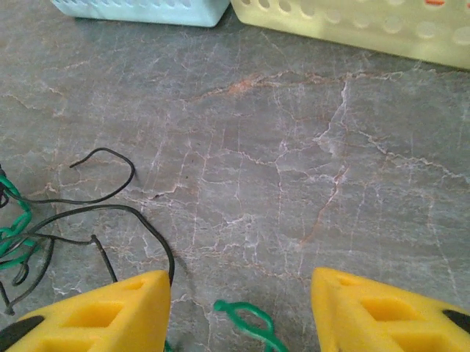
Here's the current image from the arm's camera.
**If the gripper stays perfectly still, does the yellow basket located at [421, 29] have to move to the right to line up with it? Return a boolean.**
false

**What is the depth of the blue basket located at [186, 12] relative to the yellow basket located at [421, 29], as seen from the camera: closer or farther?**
farther

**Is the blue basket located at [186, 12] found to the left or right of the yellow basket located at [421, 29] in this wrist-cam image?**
left

